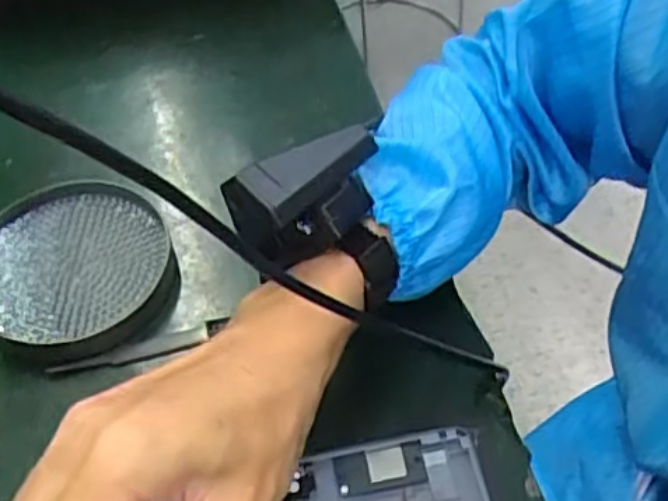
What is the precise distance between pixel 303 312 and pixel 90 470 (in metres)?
0.104

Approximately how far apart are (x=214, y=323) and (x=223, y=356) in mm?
131

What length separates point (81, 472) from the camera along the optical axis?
26.3 cm

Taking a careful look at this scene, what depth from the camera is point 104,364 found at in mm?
425

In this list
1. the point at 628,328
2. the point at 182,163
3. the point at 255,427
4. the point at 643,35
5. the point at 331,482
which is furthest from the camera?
the point at 182,163

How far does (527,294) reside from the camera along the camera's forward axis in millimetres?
1302

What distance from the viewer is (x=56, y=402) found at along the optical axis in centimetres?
41.9

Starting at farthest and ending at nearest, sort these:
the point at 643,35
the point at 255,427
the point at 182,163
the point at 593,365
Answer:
the point at 593,365
the point at 182,163
the point at 643,35
the point at 255,427

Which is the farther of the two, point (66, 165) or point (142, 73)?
point (142, 73)

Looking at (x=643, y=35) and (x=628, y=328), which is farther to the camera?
(x=628, y=328)

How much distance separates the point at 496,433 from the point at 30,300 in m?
0.262

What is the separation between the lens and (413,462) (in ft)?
1.188

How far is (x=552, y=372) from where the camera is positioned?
50.10 inches

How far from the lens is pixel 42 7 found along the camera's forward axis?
60.8 cm

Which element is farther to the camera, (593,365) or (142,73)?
(593,365)

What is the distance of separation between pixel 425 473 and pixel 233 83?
329mm

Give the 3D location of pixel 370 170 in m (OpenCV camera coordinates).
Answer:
(0.017, -0.038, 0.376)

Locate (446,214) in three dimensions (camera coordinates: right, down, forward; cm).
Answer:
(5.2, -1.7, 36.9)

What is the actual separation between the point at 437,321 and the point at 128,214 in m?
0.198

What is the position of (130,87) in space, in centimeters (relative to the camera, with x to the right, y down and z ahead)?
(-14.5, -11.7, 56.7)

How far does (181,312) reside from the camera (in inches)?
17.61

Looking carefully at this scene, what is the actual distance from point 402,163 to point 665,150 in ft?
0.375

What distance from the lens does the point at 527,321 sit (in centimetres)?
131.2
